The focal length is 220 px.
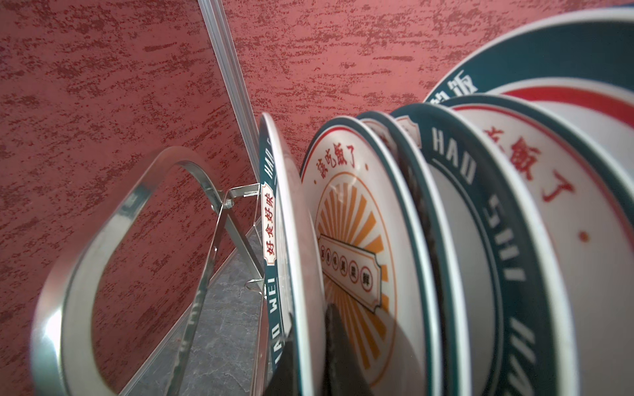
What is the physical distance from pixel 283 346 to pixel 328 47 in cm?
45.0

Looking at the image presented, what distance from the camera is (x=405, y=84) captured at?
388 millimetres

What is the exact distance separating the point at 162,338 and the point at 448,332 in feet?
2.103

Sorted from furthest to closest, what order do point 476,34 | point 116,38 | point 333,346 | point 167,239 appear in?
point 167,239
point 116,38
point 476,34
point 333,346

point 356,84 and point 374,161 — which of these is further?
point 356,84

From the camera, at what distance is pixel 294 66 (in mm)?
461

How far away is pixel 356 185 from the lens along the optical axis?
11.2 cm

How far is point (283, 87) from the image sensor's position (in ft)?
1.647

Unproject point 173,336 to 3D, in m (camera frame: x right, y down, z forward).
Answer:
(-0.291, 0.282, 0.465)

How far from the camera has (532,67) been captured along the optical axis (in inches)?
4.29

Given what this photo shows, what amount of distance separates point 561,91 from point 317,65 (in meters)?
0.401

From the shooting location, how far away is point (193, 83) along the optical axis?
46.1 centimetres

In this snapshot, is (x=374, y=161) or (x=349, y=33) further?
(x=349, y=33)

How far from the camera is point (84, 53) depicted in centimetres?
31.1

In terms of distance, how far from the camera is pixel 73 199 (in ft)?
1.078

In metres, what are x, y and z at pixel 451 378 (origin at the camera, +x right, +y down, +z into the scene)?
(0.040, 0.051, 0.065)

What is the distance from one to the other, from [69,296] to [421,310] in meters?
0.126
